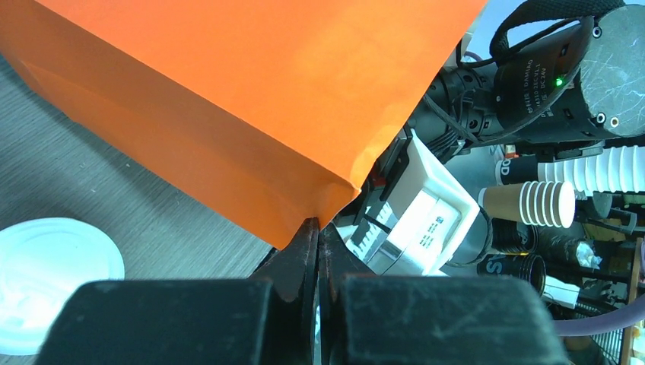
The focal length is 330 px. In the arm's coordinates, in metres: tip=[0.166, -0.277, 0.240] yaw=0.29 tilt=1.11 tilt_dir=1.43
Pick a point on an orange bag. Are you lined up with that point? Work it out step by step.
Orange bag: pixel (254, 94)
Going straight down, the gripper lands at: (171, 215)
Error right in the image ≈ -0.037 m (as if seen from straight overhead; perspective puts the point's pixel right of the landing spot)
Error up in the image ≈ 0.050 m
Image right, in the arm's axes = (cos(yaw), sin(yaw)) = (cos(0.29), sin(0.29)) = (0.958, 0.286)
Image up, in the arm's axes = (-sin(yaw), cos(yaw)) = (-0.286, 0.958)
Move = error right · image right + error up · image up = -0.037 · (0.958, 0.286) + 0.050 · (-0.286, 0.958) = (-0.050, 0.037) m
New position = tip + move = (0.166, -0.277) + (-0.050, 0.037) = (0.116, -0.240) m
Distance to move = √((-0.050)² + 0.037²) = 0.062 m
Lined up (within 0.02 m)? 0.062 ≥ 0.02, so no
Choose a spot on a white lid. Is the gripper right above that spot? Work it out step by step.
White lid: pixel (59, 254)
Going straight down, the gripper lands at: (171, 215)
Error right in the image ≈ -0.087 m
Error up in the image ≈ -0.026 m
Image right, in the arm's axes = (cos(yaw), sin(yaw)) = (cos(0.29), sin(0.29)) = (0.958, 0.286)
Image up, in the arm's axes = (-sin(yaw), cos(yaw)) = (-0.286, 0.958)
Move = error right · image right + error up · image up = -0.087 · (0.958, 0.286) + (-0.026) · (-0.286, 0.958) = (-0.076, -0.050) m
New position = tip + move = (0.166, -0.277) + (-0.076, -0.050) = (0.090, -0.327) m
Distance to move = √((-0.076)² + (-0.050)²) = 0.091 m
Lined up (within 0.02 m)? 0.091 ≥ 0.02, so no
